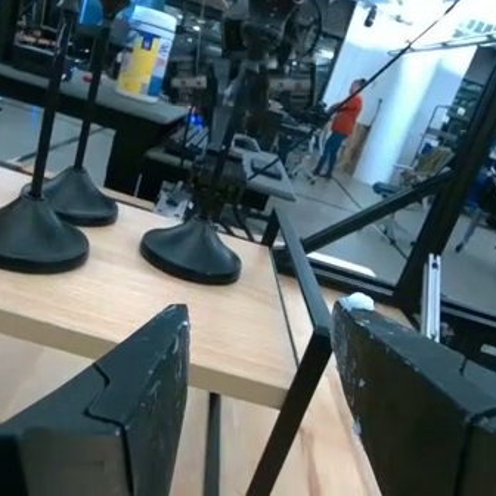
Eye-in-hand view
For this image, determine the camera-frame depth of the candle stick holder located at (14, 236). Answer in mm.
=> 247
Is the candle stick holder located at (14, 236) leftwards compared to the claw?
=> yes
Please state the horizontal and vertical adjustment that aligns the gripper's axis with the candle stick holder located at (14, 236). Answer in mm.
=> 114 to the left and 30 down
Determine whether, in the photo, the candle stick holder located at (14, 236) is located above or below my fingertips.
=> above
